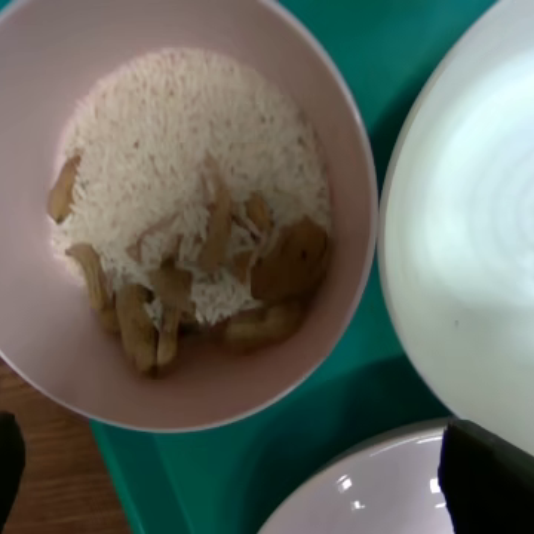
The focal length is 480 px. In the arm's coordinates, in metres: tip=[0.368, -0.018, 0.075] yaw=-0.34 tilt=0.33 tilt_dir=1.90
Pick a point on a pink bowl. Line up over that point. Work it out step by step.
Pink bowl: at (55, 43)
Where the gripper would land: (262, 357)
Offset right in the picture: about -0.059 m
Offset up in the picture: about 0.086 m
Picture right, in the arm's axes = (cos(yaw), sin(yaw)) = (cos(-0.34), sin(-0.34)) = (0.943, -0.333)
Picture up, in the arm's axes = (-sin(yaw), cos(yaw)) = (0.333, 0.943)
Move = offset right * picture right + offset up * picture up = -0.059 * (0.943, -0.333) + 0.086 * (0.333, 0.943) = (-0.027, 0.101) m
Goal = tip + move = (0.368, -0.018) + (-0.027, 0.101) = (0.341, 0.083) m
Distance to move = sqrt((-0.027)^2 + 0.101^2) = 0.105 m
Lined up before moving (within 0.02 m)? 0.105 >= 0.02, so no
